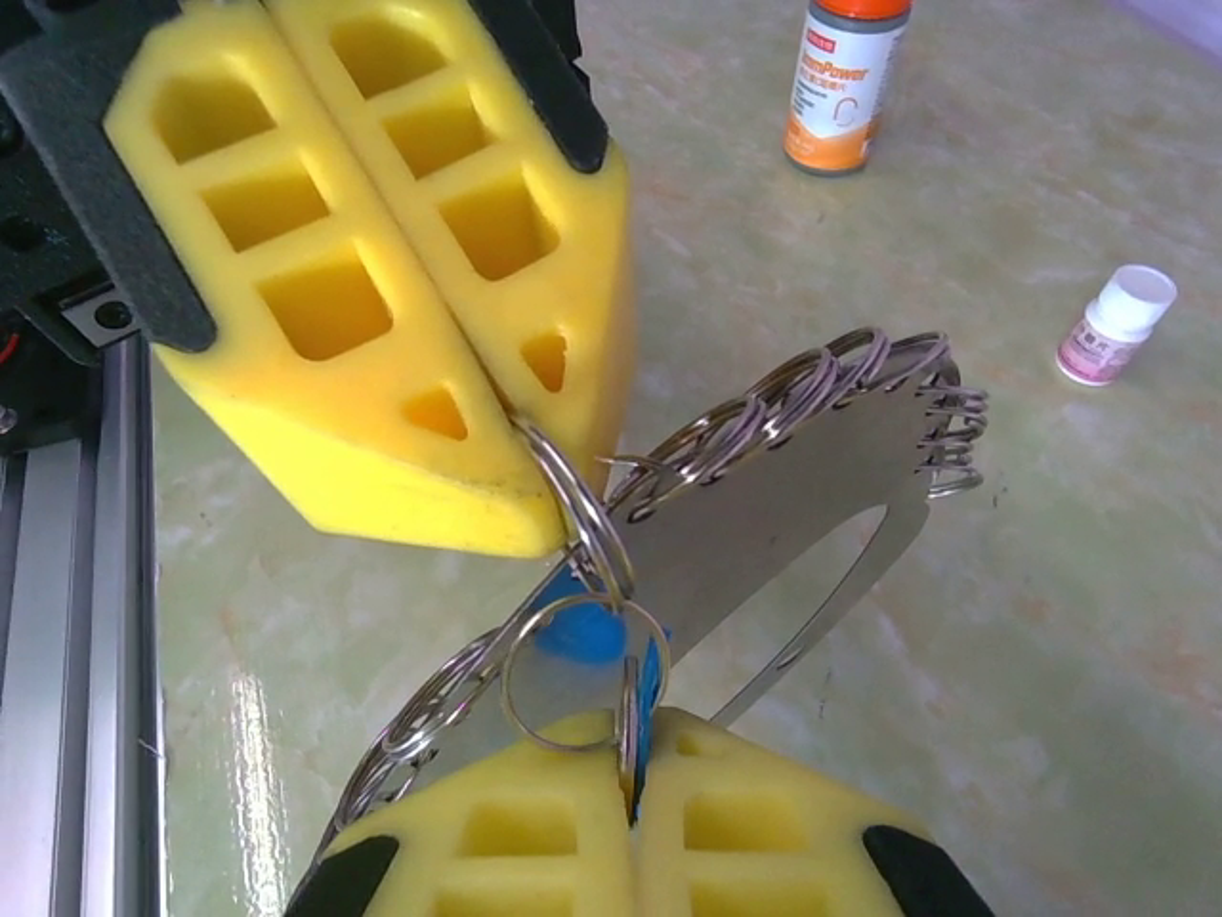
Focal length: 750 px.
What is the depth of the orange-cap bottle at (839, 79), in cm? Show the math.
Real size ≈ 4.7 cm
Opposite edges: (797, 69), (882, 91)
Apparent size = √((882 - 797)² + (91 - 69)²) = 88 px
Depth = focal length · real size / apparent size = 750 · 4.7 / 88 = 40.1 cm
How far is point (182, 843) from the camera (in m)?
0.24
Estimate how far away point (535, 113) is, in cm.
7.9
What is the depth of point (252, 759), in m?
0.25
